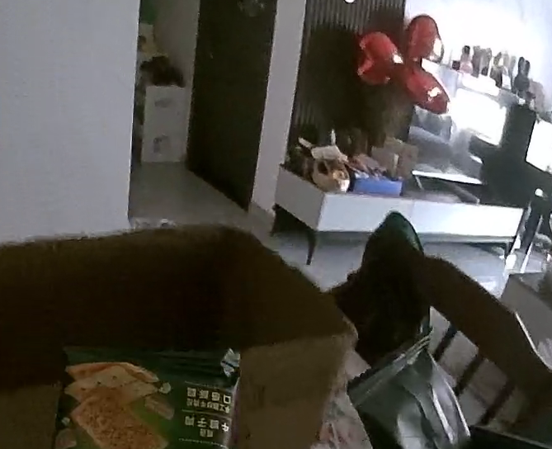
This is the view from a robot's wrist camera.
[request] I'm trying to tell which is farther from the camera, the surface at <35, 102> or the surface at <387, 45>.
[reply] The surface at <387, 45> is further.
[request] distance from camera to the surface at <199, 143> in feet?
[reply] About 11.6 ft.
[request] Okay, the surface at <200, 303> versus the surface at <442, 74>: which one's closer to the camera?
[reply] The surface at <200, 303> sits closer.
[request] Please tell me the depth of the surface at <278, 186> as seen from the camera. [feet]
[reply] Depth: 8.8 ft.
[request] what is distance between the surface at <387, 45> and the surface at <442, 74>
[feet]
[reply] Somewhere around 2.0 ft.
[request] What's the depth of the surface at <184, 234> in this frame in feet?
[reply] Roughly 1.2 ft from the viewpoint.
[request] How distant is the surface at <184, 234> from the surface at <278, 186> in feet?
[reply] 7.6 ft
